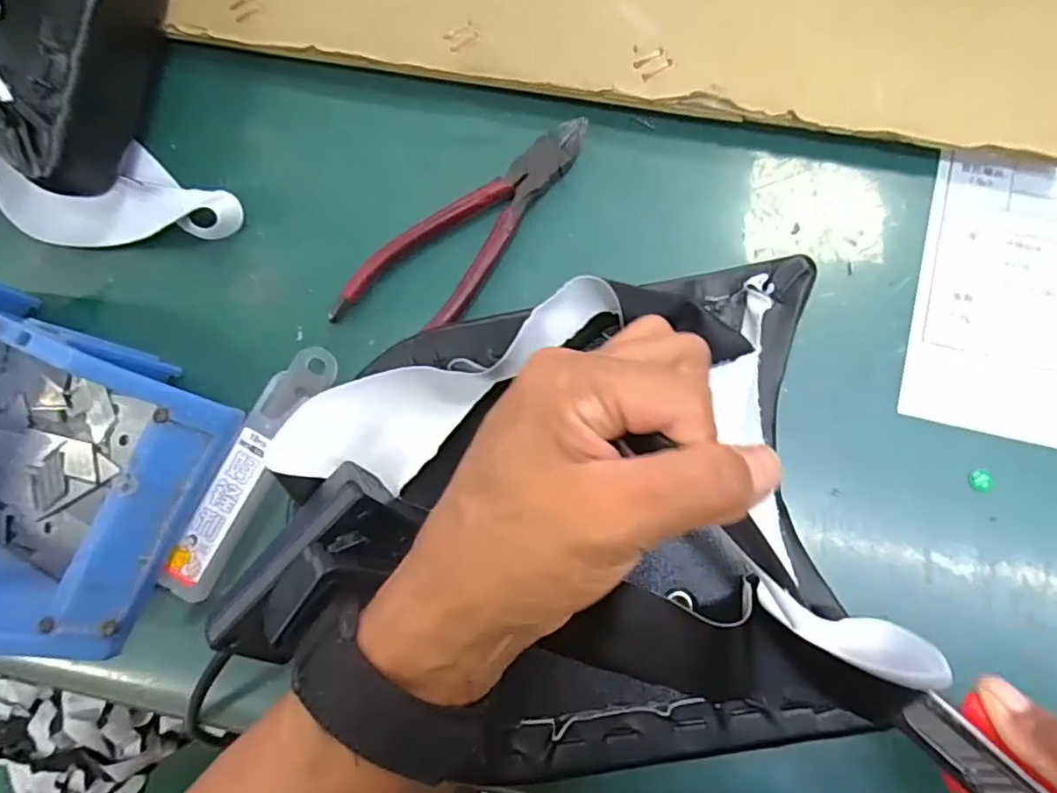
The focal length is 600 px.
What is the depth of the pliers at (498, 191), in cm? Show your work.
Opposite edges: (329, 320), (582, 145)
Actual span parallel to the image plane ~ 15.1 cm
Apparent span = sqrt((582 - 329)**2 + (320 - 145)**2) = 308 px
Depth = focal length * actual span / apparent span = 600 * 15.1 / 308 = 29.4 cm
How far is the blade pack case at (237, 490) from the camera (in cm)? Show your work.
Opposite edges: (323, 347), (175, 596)
Actual span parallel to the image plane ~ 13.6 cm
Apparent span = sqrt((323 - 175)**2 + (596 - 347)**2) = 290 px
Depth = focal length * actual span / apparent span = 600 * 13.6 / 290 = 28.1 cm
